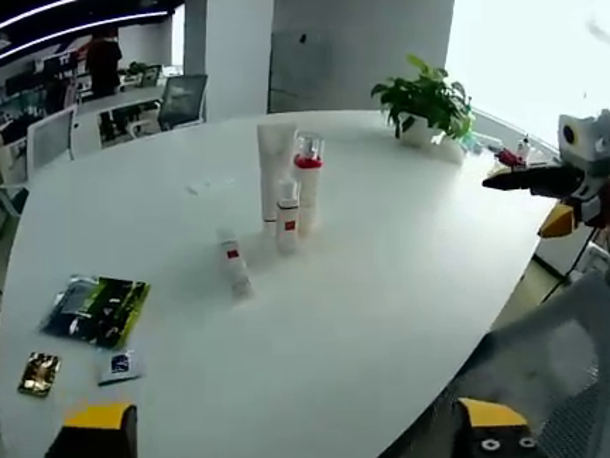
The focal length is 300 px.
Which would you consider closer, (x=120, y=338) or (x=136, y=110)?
(x=120, y=338)

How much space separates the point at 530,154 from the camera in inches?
48.44

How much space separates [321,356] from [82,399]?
286mm

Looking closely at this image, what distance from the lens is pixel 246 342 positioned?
1.053 ft

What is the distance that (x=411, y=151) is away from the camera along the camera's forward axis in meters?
1.031

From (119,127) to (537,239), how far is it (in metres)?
3.577

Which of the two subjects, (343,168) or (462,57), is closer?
(343,168)

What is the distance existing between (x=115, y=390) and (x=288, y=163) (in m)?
0.380

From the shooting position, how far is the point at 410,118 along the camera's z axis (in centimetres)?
102.1

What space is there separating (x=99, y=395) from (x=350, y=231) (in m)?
0.467

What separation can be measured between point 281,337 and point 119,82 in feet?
15.446

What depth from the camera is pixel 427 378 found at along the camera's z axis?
0.969 ft

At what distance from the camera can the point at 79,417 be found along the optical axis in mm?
66

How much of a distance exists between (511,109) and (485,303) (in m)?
2.308

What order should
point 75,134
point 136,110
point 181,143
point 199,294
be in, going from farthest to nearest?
point 136,110, point 75,134, point 181,143, point 199,294

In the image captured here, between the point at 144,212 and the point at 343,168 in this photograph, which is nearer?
the point at 144,212

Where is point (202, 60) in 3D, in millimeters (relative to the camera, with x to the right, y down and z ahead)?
(-962, -1683, 2457)

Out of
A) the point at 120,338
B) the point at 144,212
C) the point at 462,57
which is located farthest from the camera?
the point at 462,57

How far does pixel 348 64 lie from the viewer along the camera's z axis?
112.06 inches

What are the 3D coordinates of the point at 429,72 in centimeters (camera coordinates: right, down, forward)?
(50.3, -65.1, 102.1)

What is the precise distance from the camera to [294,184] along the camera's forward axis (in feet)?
1.337

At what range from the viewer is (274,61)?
3590 mm

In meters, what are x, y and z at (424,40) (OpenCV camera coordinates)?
(1.069, -1.749, 2.156)
